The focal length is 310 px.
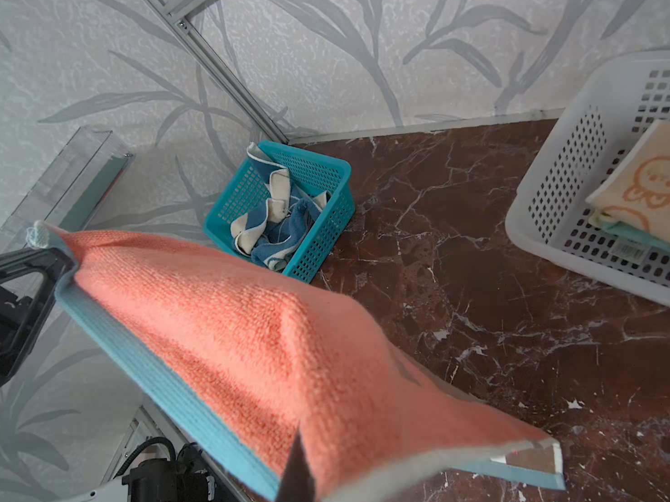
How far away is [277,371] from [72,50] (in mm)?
770

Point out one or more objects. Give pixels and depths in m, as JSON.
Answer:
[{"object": "crumpled blue-and-cream towel", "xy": [276, 222], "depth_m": 0.692}]

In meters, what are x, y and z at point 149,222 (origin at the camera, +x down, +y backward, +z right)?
(-0.064, -0.699, -0.439)

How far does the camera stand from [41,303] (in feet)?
0.584

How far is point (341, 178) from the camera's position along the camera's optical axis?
595 millimetres

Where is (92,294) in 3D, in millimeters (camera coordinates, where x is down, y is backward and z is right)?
(23, -168, -139)

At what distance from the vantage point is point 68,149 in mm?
557

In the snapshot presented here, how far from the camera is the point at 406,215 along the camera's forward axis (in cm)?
57.6

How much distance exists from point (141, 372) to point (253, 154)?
0.685 m

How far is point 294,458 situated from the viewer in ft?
0.239

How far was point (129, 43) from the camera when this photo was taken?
0.616 metres

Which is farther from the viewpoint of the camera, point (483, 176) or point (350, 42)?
point (350, 42)

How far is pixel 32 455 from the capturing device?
0.588m

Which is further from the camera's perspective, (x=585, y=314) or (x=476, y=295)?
(x=476, y=295)

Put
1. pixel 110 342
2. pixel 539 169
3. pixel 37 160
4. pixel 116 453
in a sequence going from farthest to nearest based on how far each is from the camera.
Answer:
1. pixel 116 453
2. pixel 37 160
3. pixel 539 169
4. pixel 110 342

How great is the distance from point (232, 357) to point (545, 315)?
0.428 metres

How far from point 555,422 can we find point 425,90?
0.538 metres

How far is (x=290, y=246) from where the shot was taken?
56.4 centimetres
